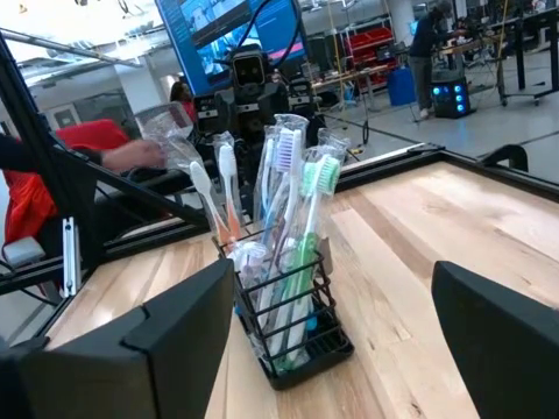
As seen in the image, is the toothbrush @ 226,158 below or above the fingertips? above
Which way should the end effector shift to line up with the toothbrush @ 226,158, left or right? left
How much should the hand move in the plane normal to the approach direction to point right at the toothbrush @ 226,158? 86 millimeters left, 32 millimeters down
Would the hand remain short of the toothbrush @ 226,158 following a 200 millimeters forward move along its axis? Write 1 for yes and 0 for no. 1
